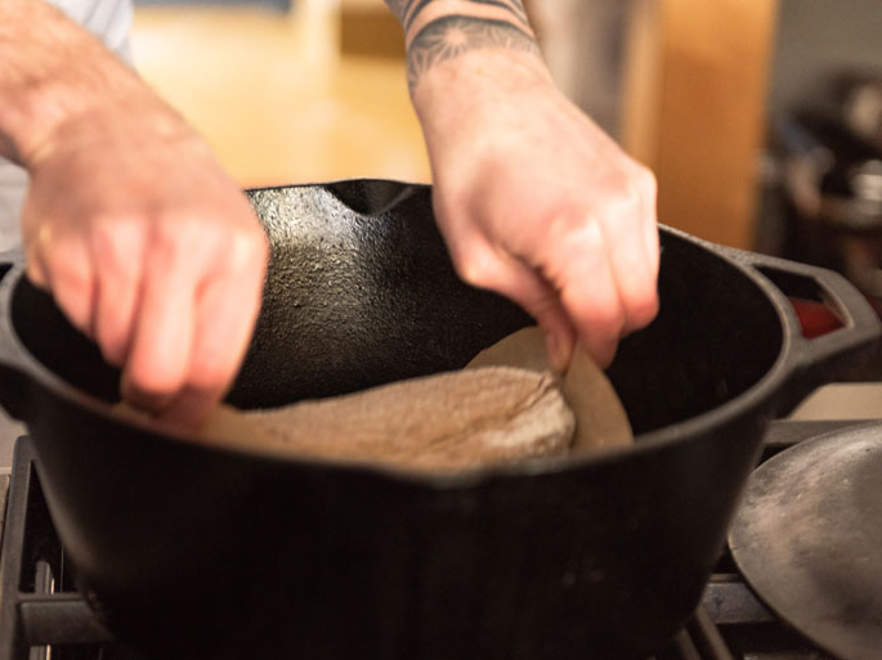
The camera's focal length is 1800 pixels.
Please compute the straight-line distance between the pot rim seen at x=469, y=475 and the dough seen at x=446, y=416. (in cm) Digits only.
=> 18.2
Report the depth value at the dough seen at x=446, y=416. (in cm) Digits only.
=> 68.8
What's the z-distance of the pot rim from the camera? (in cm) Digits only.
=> 50.8
